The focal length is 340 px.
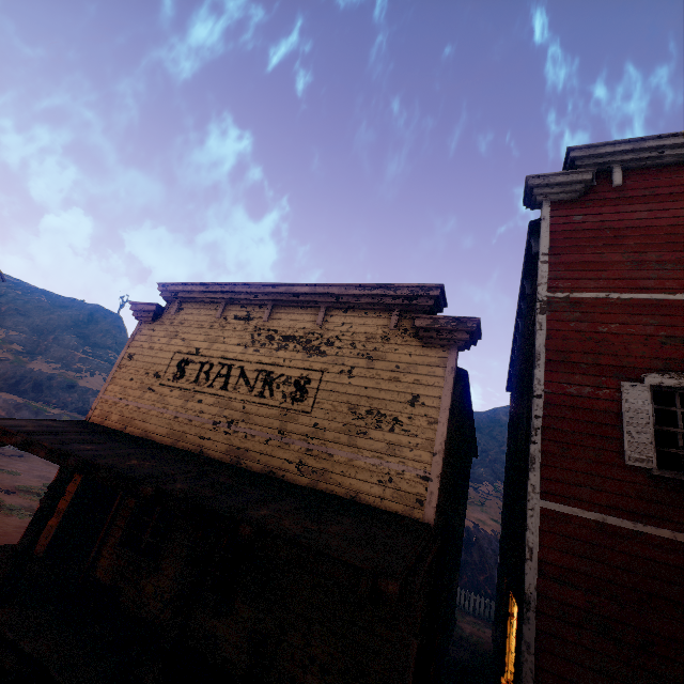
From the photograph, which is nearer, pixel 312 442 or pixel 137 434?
pixel 312 442

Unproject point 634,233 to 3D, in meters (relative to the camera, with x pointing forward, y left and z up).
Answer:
(6.95, -5.94, 2.21)

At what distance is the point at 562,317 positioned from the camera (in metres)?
6.70

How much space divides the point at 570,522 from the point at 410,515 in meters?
2.44

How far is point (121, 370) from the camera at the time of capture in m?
10.5

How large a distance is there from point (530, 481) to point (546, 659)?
7.57 ft

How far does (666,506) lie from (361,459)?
4.68 meters

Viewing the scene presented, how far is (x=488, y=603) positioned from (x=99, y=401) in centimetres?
2089

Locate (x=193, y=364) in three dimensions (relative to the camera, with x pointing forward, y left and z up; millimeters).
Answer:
(9539, 4129, -641)

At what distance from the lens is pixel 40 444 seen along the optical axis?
23.7ft

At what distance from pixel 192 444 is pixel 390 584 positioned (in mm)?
6237

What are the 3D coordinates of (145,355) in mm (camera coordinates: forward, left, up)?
(10461, 5999, -409)

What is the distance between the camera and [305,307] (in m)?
9.05

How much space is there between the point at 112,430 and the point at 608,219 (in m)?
13.0

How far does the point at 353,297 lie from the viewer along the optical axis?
836cm

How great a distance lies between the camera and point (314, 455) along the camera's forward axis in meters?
7.09

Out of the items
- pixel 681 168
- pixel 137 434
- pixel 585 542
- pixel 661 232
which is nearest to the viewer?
pixel 585 542

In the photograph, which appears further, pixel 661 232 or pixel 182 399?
pixel 182 399

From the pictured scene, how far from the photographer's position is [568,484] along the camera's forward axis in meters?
5.52

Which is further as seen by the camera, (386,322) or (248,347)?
(248,347)

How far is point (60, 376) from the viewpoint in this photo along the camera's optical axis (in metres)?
37.7

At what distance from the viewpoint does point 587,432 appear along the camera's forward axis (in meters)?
5.72

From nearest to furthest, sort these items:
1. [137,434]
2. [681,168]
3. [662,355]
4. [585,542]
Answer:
[585,542]
[662,355]
[681,168]
[137,434]
